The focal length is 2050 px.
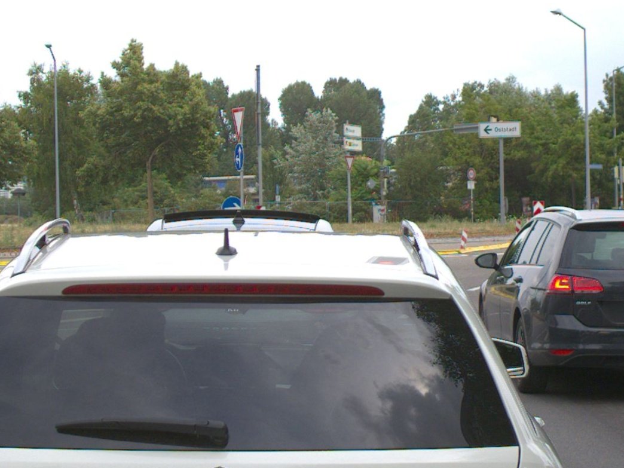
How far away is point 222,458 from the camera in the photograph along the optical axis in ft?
14.3

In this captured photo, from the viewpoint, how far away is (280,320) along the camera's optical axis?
4.56m

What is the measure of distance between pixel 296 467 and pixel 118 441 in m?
0.42

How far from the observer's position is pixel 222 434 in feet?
14.3

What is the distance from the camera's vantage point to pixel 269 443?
4.35m

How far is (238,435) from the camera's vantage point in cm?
437

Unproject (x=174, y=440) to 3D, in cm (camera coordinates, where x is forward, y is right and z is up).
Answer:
(437, -29, -44)

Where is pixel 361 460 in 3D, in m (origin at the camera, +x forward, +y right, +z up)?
(4.31, 0.10, -0.47)

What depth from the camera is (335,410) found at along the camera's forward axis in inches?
197

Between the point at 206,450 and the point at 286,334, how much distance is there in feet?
0.99

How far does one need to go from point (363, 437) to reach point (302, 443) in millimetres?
132

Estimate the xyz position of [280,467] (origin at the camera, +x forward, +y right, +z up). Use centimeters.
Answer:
(428, -7, -48)

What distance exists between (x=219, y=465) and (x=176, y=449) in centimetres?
10

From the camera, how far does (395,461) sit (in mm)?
4370

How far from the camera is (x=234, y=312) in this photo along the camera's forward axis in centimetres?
459

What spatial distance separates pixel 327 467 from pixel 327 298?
0.43 meters

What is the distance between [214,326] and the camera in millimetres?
4458
